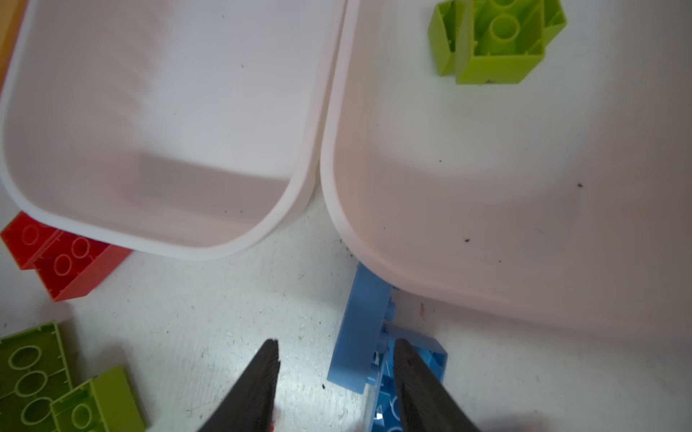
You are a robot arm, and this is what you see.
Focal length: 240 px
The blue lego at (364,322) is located 1.5 inches from the end effector's fingertips.
